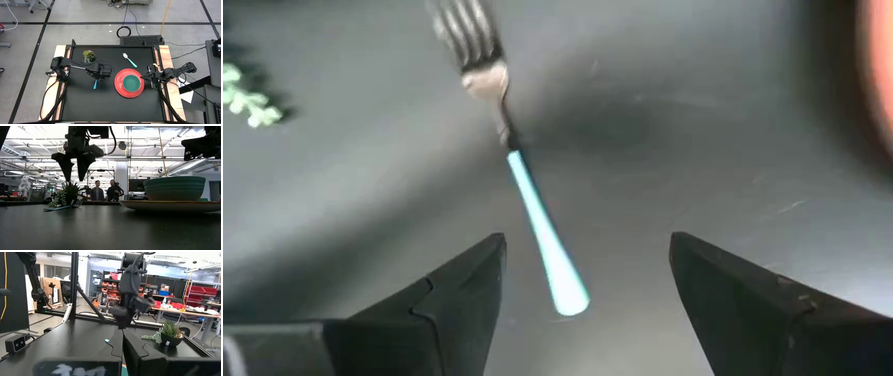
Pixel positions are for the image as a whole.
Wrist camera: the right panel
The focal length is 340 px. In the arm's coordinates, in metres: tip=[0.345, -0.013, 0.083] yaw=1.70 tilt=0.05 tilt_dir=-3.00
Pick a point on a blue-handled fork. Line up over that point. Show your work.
Blue-handled fork: pixel (516, 166)
Where the gripper would land: (578, 176)
Gap right in the image ≈ -0.036 m
Gap up in the image ≈ 0.006 m
Image right, in the arm's axes = (cos(yaw), sin(yaw)) = (cos(1.70), sin(1.70)) = (-0.129, 0.992)
Image up, in the arm's axes = (-sin(yaw), cos(yaw)) = (-0.992, -0.129)
Move = gap right × image right + gap up × image up = -0.036 × (-0.129, 0.992) + 0.006 × (-0.992, -0.129) = (-0.001, -0.036) m
New position = tip + move = (0.345, -0.013) + (-0.001, -0.036) = (0.344, -0.049) m
Distance to move = √((-0.001)² + (-0.036)²) = 0.036 m
Lined up before the move (within 0.02 m)? 0.036 ≥ 0.02, so no
